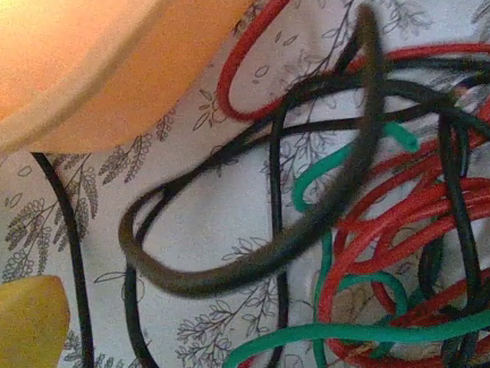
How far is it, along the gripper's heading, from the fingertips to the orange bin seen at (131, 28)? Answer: 1.4 centimeters along the approach axis.
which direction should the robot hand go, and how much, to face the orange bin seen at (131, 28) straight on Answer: Adjust 2.8 centimeters left and 5.3 centimeters up.
